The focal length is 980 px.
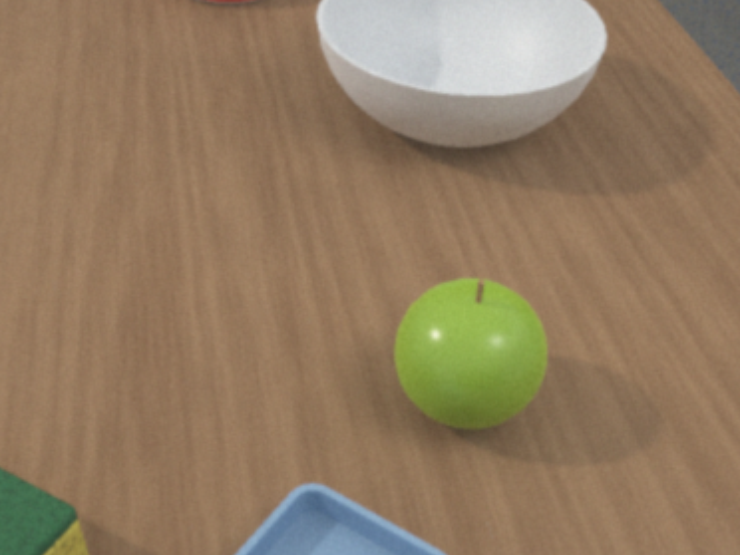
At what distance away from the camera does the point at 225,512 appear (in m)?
0.370

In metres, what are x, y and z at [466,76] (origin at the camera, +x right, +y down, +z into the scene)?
(0.060, -0.125, 0.617)

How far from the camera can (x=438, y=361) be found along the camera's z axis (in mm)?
372

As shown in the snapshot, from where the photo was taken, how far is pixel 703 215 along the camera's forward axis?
524 millimetres

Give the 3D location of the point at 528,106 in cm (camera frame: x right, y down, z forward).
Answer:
(8.2, -8.8, 50.7)

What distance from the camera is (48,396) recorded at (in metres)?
0.411

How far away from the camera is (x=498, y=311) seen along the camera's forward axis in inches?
14.87

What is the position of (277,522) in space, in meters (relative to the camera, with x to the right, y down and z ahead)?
(-0.033, 0.089, 0.351)

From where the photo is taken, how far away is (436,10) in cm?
62.5

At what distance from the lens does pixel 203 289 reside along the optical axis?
46.5 centimetres

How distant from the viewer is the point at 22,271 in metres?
0.470

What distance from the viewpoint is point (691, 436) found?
406mm
